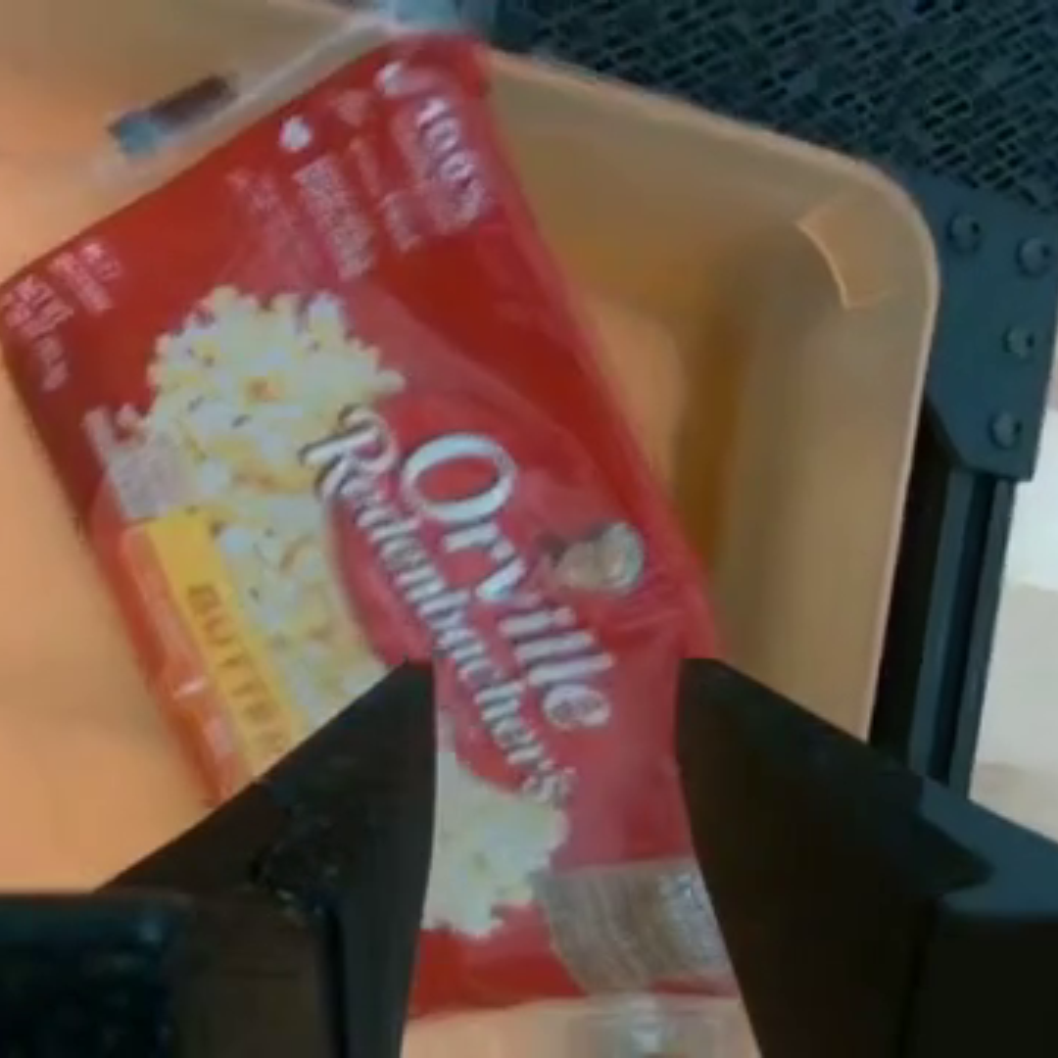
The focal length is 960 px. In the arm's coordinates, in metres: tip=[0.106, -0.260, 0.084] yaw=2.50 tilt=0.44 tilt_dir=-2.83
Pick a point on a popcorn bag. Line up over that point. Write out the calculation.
Popcorn bag: pixel (236, 324)
Where the gripper would land: (396, 623)
Offset right in the picture ≈ -0.032 m
Offset up in the picture ≈ 0.053 m
Picture right, in the arm's axes = (cos(yaw), sin(yaw)) = (cos(2.50), sin(2.50)) = (-0.801, 0.598)
Picture up, in the arm's axes = (-sin(yaw), cos(yaw)) = (-0.598, -0.801)
Move = offset right × picture right + offset up × picture up = -0.032 × (-0.801, 0.598) + 0.053 × (-0.598, -0.801) = (-0.006, -0.062) m
Target = tip + move = (0.106, -0.260) + (-0.006, -0.062) = (0.100, -0.322) m
Length of the move = √((-0.006)² + (-0.062)²) = 0.062 m
Lined up to begin with (within 0.02 m)? 0.062 ≥ 0.02, so no
